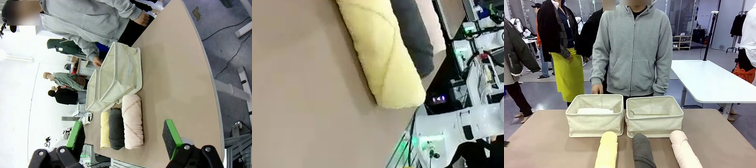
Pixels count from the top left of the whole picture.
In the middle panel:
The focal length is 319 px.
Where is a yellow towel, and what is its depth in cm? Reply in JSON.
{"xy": [379, 39], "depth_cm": 45.6}
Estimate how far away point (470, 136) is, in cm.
101.8
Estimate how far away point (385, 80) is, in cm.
47.4
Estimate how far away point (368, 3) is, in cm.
44.0
